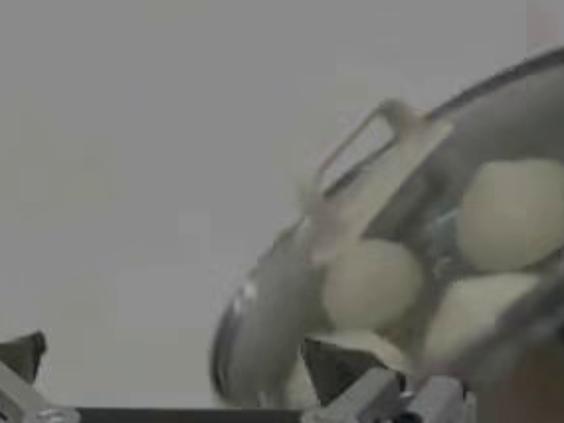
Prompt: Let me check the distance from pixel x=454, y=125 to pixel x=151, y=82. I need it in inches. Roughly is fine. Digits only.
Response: 11

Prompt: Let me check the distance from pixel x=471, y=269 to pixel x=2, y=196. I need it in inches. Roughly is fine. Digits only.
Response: 16

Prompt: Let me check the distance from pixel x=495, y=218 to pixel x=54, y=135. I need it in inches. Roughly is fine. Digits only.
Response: 15

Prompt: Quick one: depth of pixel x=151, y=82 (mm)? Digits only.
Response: 614

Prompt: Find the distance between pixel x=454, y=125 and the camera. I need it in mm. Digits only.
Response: 484

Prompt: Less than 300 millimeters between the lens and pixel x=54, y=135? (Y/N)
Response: N

